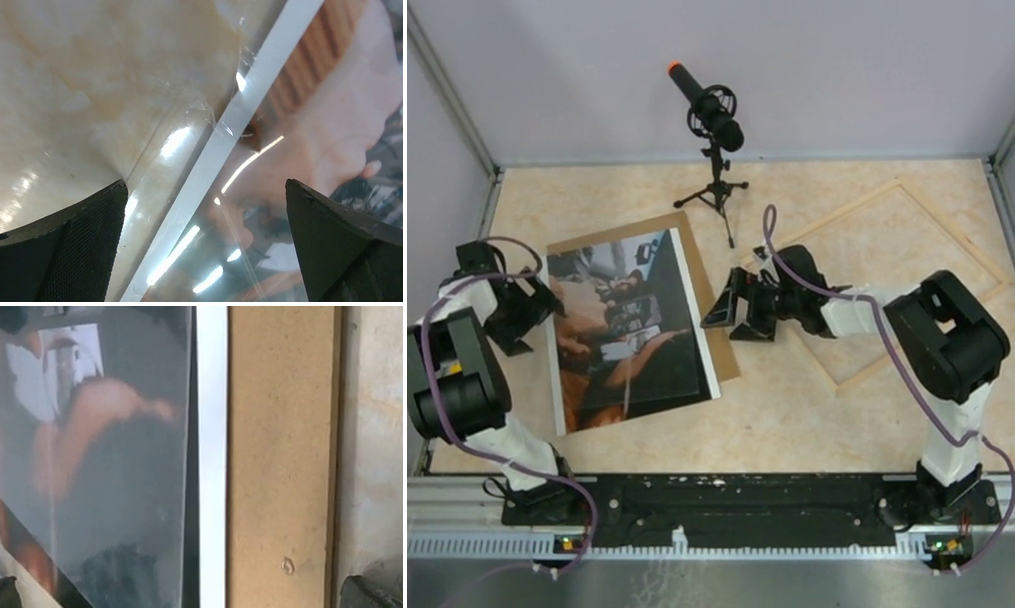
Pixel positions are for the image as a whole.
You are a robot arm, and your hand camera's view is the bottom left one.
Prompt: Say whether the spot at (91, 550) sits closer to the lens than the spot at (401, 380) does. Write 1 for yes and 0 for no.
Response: 0

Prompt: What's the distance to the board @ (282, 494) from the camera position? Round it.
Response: About 16 cm.

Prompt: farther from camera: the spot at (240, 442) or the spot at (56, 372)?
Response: The spot at (56, 372) is further.

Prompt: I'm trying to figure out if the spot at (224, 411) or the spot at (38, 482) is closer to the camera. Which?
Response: The spot at (224, 411) is nearer the lens.

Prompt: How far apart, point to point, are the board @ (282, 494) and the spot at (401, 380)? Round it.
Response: They're about 5 cm apart.

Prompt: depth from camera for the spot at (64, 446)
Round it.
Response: The camera is 29 cm from the spot at (64, 446).

